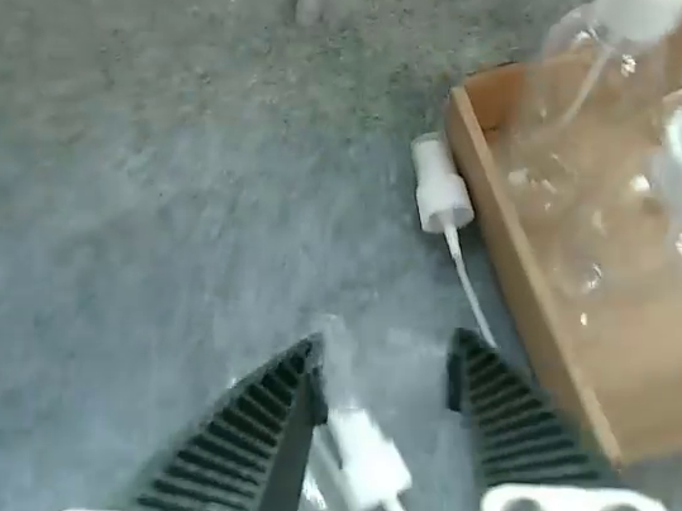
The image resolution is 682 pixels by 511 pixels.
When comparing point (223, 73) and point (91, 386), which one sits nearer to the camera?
point (91, 386)

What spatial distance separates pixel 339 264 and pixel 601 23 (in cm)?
13.6

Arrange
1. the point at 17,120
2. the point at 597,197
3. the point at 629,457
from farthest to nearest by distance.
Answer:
1. the point at 17,120
2. the point at 597,197
3. the point at 629,457

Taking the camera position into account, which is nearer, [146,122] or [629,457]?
[629,457]

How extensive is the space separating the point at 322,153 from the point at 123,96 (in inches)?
4.14

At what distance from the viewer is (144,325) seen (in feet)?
0.816

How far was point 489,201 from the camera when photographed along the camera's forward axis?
22.4 cm

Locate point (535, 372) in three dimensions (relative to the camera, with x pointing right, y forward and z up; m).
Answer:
(0.078, 0.227, -0.047)

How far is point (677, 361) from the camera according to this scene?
0.227 metres

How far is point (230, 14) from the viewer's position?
0.995ft

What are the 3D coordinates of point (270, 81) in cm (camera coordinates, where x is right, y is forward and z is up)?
(-3.5, 28.7, 8.6)

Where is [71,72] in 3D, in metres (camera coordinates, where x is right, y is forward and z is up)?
(-0.136, 0.297, 0.093)

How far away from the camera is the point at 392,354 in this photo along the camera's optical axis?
237 millimetres

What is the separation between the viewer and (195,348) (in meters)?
0.244

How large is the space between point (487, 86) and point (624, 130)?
77 mm

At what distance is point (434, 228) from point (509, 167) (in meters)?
0.048

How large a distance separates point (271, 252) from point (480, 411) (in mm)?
168

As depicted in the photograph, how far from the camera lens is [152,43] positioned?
0.300 meters

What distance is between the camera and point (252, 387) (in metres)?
0.113

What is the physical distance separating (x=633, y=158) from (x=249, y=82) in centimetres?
18.5

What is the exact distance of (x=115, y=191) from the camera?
0.891ft

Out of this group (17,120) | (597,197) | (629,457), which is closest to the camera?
(629,457)

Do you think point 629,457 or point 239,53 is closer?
point 629,457
